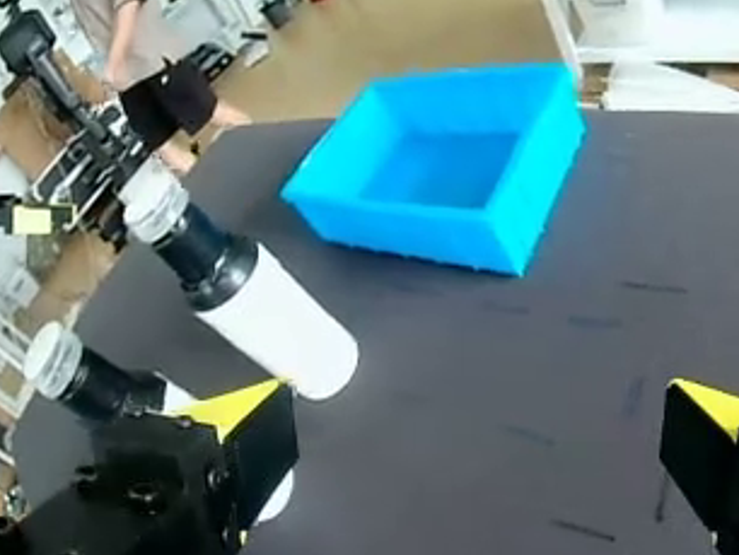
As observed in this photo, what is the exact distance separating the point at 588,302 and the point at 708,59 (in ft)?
4.465

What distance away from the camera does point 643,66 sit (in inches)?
50.84

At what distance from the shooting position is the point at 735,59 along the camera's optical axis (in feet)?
3.627

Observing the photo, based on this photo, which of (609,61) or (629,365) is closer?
(629,365)

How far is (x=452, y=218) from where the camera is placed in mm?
330

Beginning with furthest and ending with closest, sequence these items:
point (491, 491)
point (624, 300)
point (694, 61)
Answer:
point (694, 61)
point (624, 300)
point (491, 491)

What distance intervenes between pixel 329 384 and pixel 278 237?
232 millimetres

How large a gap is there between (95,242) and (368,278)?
3482 millimetres

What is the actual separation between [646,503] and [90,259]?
3.624 meters

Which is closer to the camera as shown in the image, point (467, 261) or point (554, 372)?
point (554, 372)

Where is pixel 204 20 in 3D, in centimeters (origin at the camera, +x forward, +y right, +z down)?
(428.7, -171.8, -233.5)

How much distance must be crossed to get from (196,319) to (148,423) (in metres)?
0.492

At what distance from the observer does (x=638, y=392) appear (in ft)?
0.860

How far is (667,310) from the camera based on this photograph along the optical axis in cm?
27.9

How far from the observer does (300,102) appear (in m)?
2.802

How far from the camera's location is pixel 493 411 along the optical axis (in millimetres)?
309

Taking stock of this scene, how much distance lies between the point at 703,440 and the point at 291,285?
290 millimetres

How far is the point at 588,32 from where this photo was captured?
4.573ft

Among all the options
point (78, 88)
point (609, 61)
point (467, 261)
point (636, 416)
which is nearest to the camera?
point (636, 416)

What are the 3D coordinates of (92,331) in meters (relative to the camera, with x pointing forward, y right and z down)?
(0.687, -0.421, 0.092)

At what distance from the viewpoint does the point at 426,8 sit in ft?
9.227

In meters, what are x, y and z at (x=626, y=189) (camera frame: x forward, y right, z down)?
(0.347, 0.193, -0.065)

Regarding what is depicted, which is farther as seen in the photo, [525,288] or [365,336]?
[365,336]
